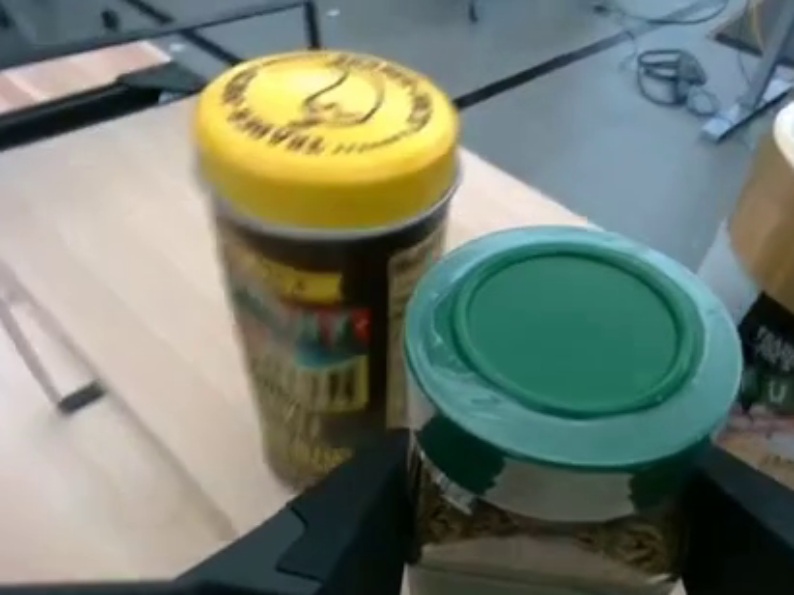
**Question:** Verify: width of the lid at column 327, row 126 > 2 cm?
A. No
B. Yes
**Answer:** B

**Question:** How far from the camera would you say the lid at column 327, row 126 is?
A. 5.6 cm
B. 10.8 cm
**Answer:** B

